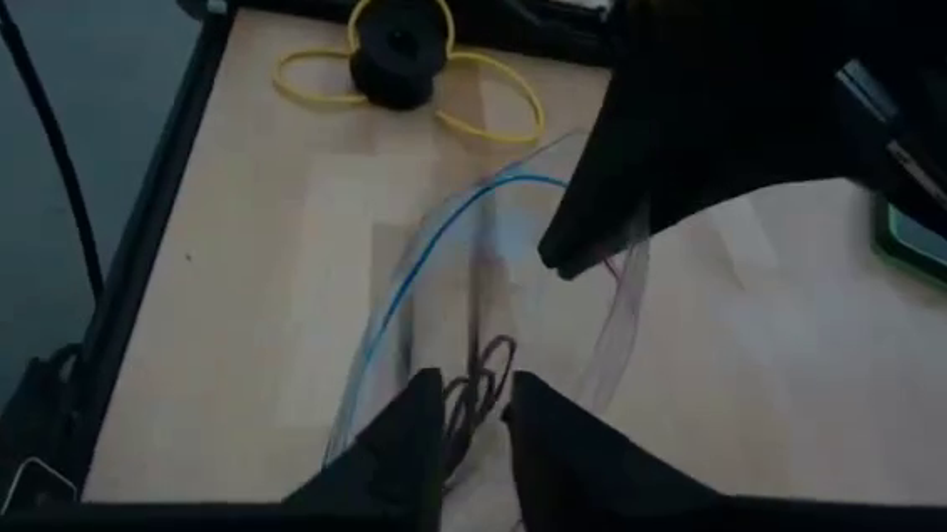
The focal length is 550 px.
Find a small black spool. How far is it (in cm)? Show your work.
Pixel: (399, 59)
Edges: (352, 56), (445, 56)
Size in pixels = 445 − 352 = 93 px
Real size ≈ 6.9 cm
Distance = focal length × real size ÷ size in pixels = 550 × 6.9 ÷ 93 = 40.8 cm
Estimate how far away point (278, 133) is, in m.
0.37
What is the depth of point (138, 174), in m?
1.26
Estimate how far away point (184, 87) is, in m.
0.38
